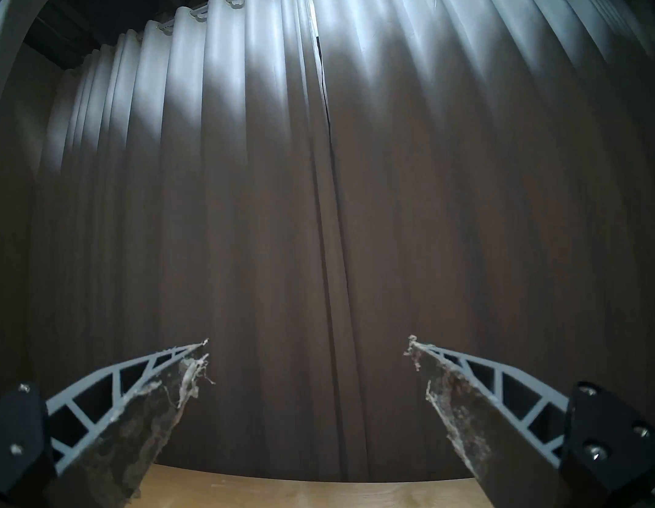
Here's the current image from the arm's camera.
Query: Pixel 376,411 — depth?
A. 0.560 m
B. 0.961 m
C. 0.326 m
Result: B
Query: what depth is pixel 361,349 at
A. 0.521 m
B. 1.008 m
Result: B
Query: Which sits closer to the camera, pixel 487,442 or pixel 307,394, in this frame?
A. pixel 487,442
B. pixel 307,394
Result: A
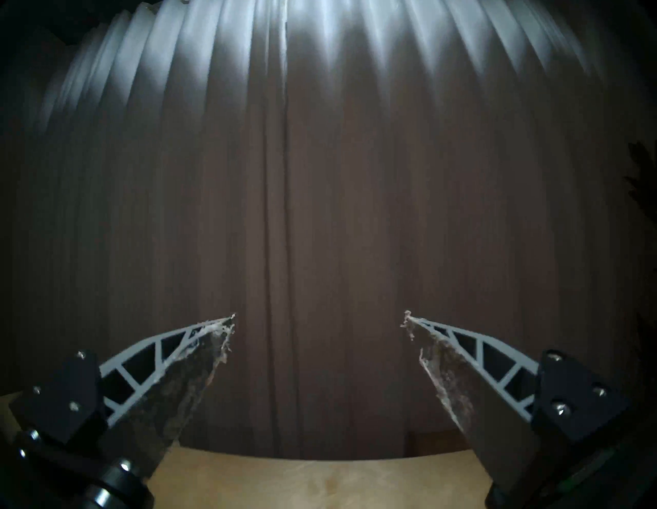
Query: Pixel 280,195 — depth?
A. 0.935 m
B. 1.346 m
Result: A
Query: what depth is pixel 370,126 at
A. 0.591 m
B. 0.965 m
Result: B
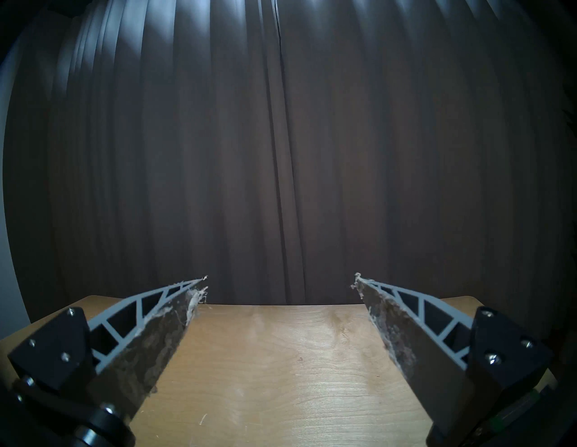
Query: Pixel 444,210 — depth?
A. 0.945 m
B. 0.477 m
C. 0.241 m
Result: A
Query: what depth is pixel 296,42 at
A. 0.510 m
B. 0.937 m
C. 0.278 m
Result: B
